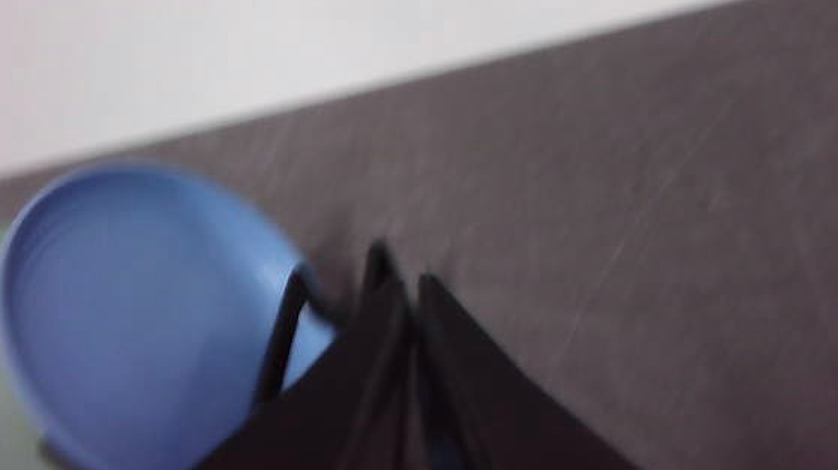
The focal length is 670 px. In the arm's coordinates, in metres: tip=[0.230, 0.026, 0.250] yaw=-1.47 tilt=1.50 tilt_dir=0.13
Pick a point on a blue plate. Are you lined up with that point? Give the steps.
Blue plate: at (143, 310)
Spot straight below the gripper: below the picture
Error right in the picture: about -0.190 m
Error up in the picture: about 0.190 m
Picture right, in the arm's axes = (cos(yaw), sin(yaw)) = (cos(-1.47), sin(-1.47)) = (0.101, -0.995)
Picture up, in the arm's axes = (-sin(yaw), cos(yaw)) = (0.995, 0.101)
Move = error right * picture right + error up * picture up = -0.190 * (0.101, -0.995) + 0.190 * (0.995, 0.101) = (0.170, 0.208) m
Target = tip + move = (0.230, 0.026) + (0.170, 0.208) = (0.400, 0.234) m
Distance to move = sqrt(0.170^2 + 0.208^2) = 0.269 m
Lined up (within 0.02 m)? 0.269 >= 0.02, so no
